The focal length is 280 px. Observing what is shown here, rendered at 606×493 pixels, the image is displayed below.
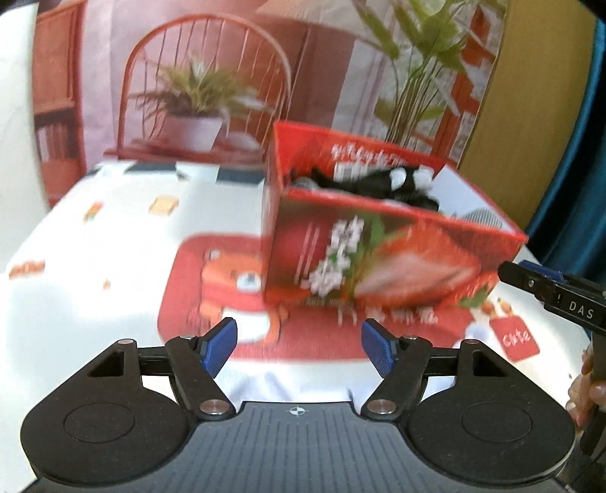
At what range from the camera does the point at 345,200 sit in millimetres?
220

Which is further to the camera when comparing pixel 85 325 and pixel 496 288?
pixel 496 288

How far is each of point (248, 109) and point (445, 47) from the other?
516mm

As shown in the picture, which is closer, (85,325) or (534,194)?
(85,325)

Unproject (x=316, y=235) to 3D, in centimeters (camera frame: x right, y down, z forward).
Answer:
(1.6, -1.7, 23.8)

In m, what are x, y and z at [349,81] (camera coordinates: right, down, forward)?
(0.118, -0.399, 0.557)

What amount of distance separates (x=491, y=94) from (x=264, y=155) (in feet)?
2.15

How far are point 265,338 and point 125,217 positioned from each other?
0.27 m

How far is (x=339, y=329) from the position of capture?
0.928 feet

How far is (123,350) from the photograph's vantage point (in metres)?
0.08

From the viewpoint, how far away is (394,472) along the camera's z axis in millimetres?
39

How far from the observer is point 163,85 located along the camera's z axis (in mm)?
512

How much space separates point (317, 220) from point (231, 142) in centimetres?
50.0

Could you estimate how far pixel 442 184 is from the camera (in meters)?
0.43

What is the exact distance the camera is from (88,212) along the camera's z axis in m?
0.34

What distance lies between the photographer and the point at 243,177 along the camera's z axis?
1.663ft

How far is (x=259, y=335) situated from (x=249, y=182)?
0.32m

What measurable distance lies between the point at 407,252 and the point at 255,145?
512 mm

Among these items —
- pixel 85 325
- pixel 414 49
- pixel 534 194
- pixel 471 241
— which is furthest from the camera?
pixel 534 194

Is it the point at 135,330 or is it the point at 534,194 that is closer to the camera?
the point at 135,330

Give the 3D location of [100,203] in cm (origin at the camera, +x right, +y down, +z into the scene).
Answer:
(-31.1, -8.2, 36.3)

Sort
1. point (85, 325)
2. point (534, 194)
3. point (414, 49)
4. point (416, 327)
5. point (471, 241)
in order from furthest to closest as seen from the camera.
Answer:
point (534, 194)
point (414, 49)
point (416, 327)
point (471, 241)
point (85, 325)

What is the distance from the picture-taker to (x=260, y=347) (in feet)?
0.82
